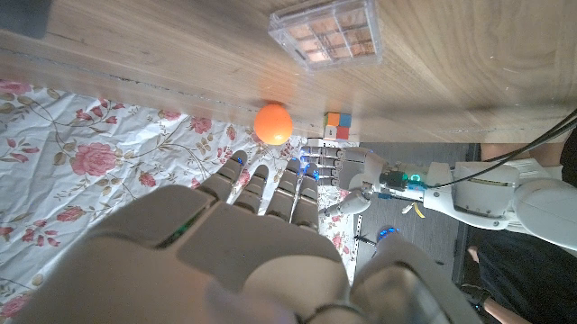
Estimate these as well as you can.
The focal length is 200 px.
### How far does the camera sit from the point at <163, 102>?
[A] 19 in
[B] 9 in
[A] 19 in

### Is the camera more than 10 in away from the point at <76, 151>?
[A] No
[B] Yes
[B] Yes

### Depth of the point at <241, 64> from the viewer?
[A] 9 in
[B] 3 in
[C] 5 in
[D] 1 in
[A] 9 in

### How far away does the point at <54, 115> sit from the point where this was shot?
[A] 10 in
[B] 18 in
[B] 18 in

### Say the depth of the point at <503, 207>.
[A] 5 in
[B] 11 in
[B] 11 in

